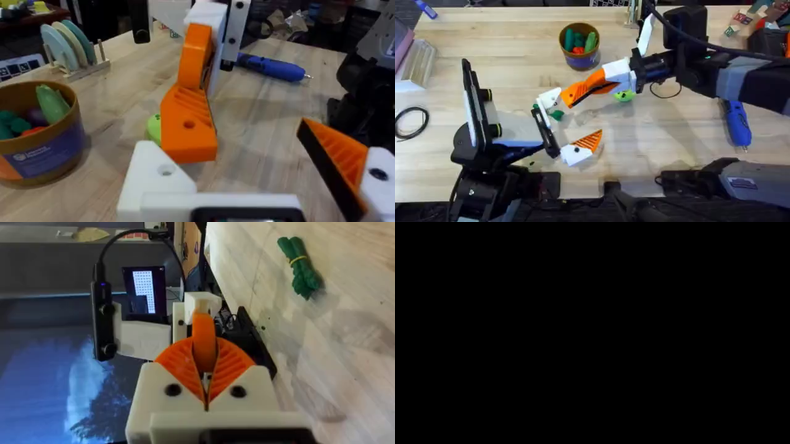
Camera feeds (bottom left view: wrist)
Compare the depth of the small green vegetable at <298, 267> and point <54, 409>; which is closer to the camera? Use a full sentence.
When the small green vegetable at <298, 267> and point <54, 409> are compared by distance to the camera, the closer is the small green vegetable at <298, 267>.
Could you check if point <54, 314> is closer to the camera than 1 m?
No
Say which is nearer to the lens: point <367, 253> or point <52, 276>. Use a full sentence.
Of point <52, 276> and point <367, 253>, the one nearer the lens is point <367, 253>.
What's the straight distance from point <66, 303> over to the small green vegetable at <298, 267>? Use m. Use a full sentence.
distance from point <66, 303> to the small green vegetable at <298, 267> is roughly 4.05 m
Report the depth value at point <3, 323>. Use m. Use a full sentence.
Looking through the camera, point <3, 323> is about 3.39 m away.
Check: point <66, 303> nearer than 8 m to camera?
Yes
